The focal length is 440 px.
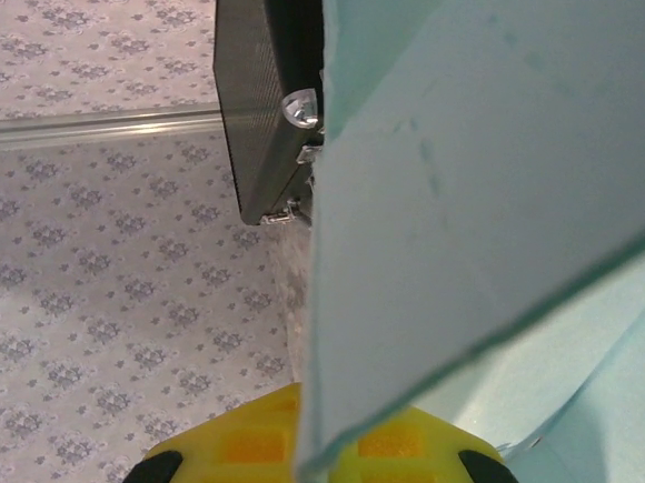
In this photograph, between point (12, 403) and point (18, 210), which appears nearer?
point (12, 403)

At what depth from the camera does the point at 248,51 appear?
0.292 metres

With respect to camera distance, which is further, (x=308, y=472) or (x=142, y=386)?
(x=142, y=386)

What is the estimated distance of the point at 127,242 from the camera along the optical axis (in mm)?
745

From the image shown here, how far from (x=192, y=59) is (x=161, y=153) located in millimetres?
203

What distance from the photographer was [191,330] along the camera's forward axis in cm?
74.4

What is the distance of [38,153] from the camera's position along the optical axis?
2.413 feet

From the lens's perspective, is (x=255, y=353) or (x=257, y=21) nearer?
(x=257, y=21)

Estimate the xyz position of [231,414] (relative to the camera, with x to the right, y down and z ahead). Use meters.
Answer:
(-0.016, 0.030, 0.075)

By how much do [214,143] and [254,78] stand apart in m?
0.556

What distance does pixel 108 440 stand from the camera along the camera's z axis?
0.679 m

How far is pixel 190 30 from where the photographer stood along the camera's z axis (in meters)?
0.590

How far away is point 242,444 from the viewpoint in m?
0.072

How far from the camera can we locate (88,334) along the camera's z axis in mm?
702

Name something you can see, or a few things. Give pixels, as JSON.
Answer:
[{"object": "card", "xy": [458, 194]}]

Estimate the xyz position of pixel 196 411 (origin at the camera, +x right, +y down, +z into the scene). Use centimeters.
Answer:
(-21.1, 28.5, 72.1)

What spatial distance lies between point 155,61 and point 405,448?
0.696 meters

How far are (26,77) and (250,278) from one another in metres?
0.459
